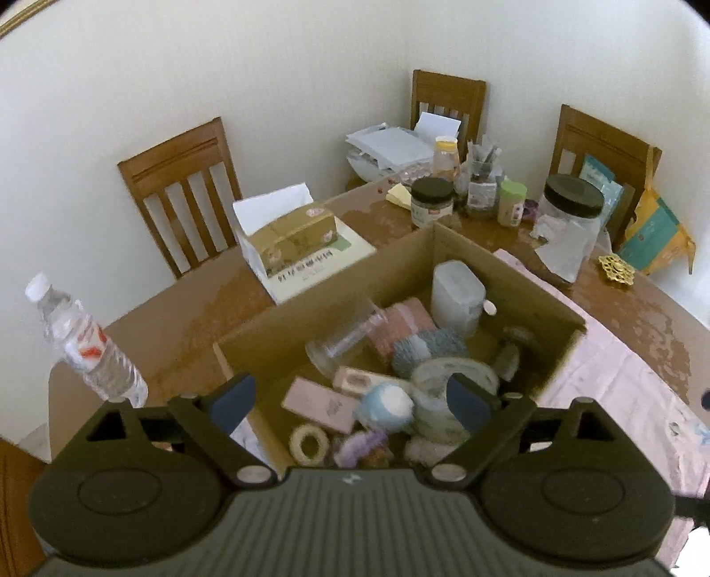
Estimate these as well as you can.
**Tell me which of the surface at [365, 145] and the tissue box seen at [289, 235] sits nearer to the lens.**
the tissue box seen at [289, 235]

**Hey, which is nearer the camera, the surface at [313, 76] or the surface at [159, 337]?**
the surface at [159, 337]

**Report the depth value at the surface at [217, 217]. No need to be exact.**
about 111 centimetres

**If you stretched a string from the surface at [217, 217] straight to the tissue box seen at [289, 235], how long would it be? No need to be exact.**
about 79 centimetres

**The surface at [417, 31] is how far from the camera? No need to be exact.**
about 108 centimetres

**Is the surface at [573, 364] nearer to the camera than the surface at [159, 262], or the other way round?**
the surface at [573, 364]

**Find the distance between the surface at [313, 76] and the surface at [159, 262]. No need to be exact.**
about 92 centimetres

